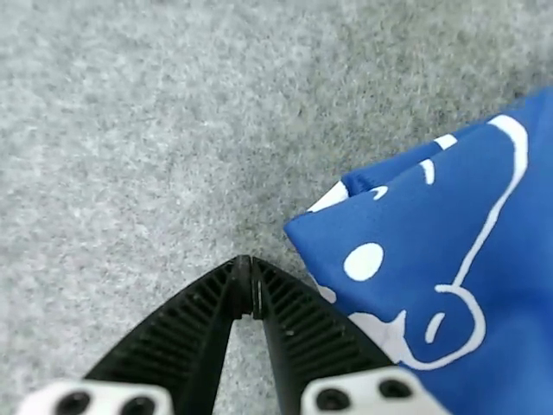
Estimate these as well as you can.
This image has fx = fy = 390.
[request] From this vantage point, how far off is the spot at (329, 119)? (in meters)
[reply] 0.124
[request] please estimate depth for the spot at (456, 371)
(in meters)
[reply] 0.122
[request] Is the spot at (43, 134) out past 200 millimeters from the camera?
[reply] No
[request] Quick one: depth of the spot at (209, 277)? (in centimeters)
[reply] 11.3
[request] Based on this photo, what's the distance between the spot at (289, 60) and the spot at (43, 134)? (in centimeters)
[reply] 8.0
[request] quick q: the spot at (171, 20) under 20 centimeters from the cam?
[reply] Yes
